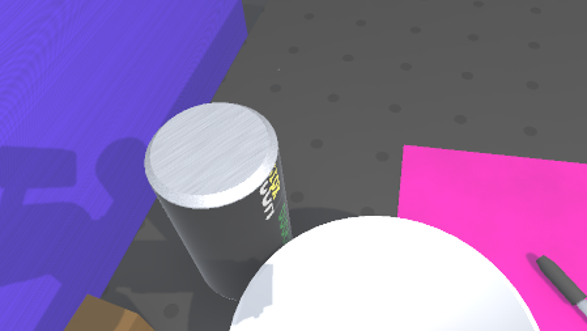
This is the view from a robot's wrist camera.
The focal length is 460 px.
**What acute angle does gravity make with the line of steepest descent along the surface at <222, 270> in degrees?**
About 0 deg

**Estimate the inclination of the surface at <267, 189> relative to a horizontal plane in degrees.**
About 90 deg

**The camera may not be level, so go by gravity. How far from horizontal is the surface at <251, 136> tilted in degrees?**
About 0 deg

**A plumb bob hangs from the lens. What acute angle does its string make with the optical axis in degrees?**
About 38 deg

